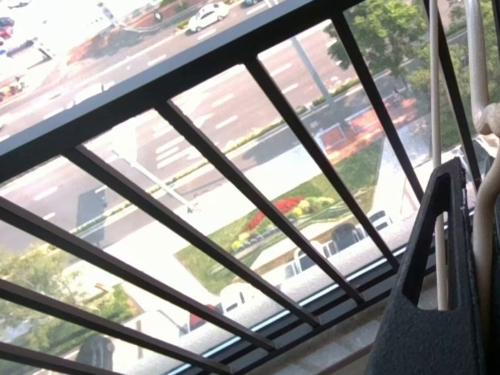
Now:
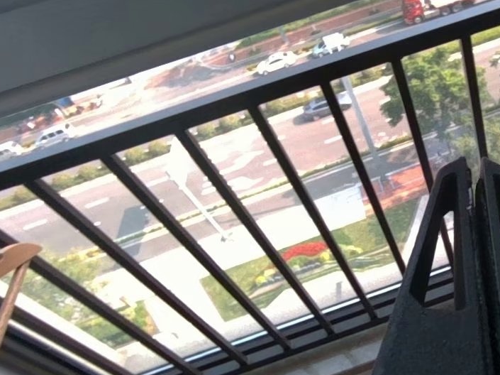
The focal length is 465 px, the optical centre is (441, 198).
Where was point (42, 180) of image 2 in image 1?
out of view
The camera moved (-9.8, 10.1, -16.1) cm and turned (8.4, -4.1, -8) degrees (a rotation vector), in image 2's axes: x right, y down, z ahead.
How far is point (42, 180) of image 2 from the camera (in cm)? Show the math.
In image 1: out of view, so can't triangulate
Estimated depth: about 71.5 cm
